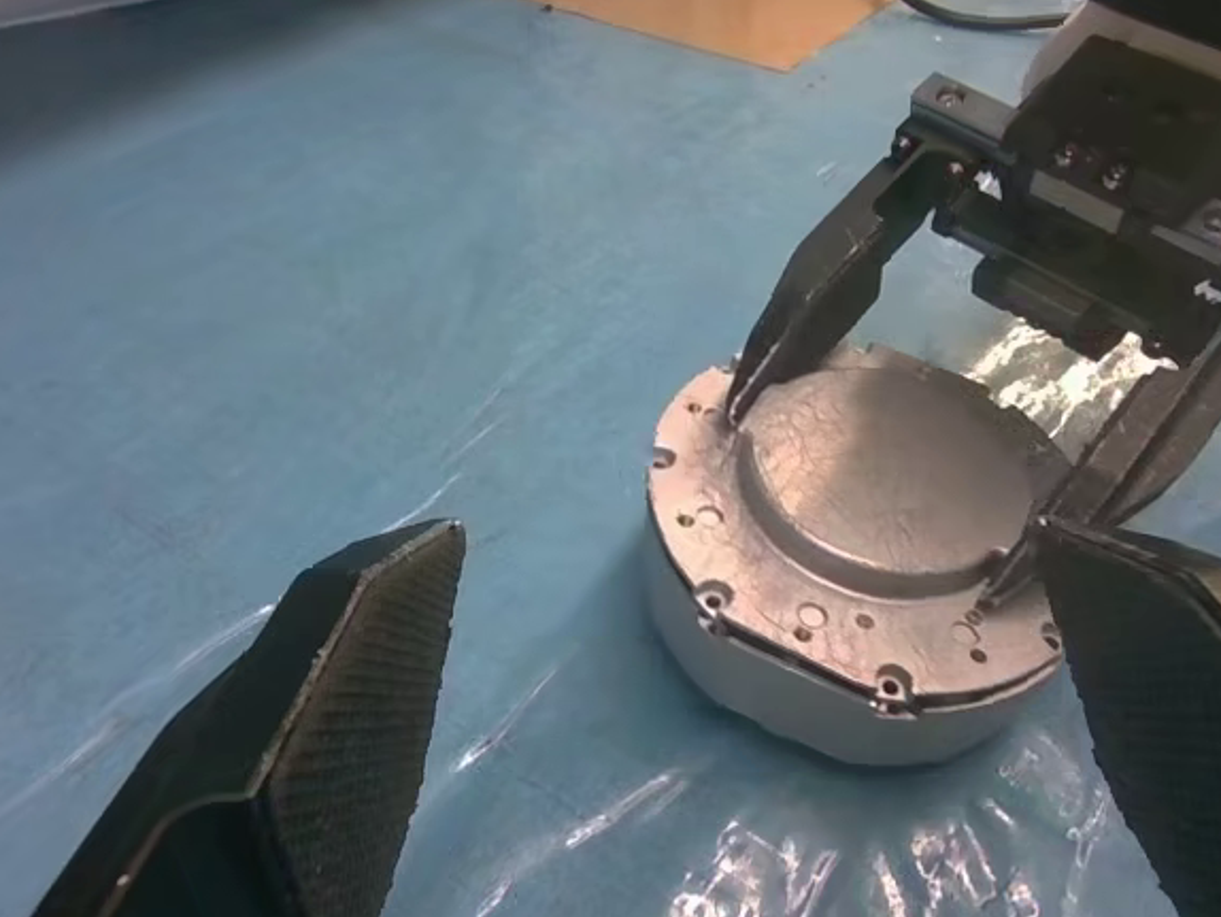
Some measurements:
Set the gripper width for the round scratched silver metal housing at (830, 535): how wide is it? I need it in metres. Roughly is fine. Roughly 0.06 metres.
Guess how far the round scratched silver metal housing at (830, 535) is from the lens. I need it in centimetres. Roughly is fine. It's about 16 centimetres away.
